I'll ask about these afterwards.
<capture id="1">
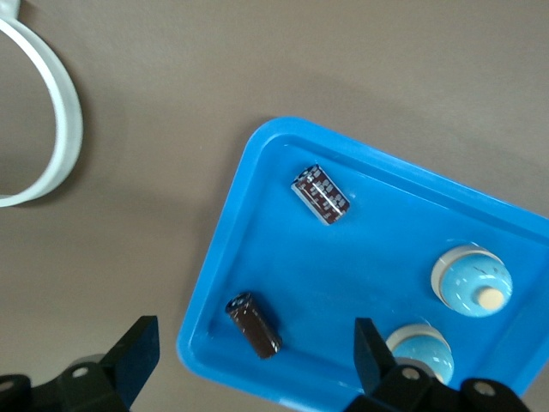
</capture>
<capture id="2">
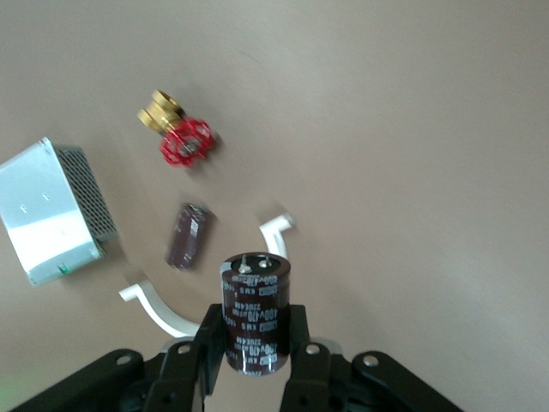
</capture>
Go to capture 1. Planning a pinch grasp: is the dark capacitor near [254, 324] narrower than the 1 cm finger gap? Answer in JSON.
{"answer": false}
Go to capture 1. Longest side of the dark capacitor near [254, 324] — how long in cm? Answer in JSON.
{"answer_cm": 6.6}
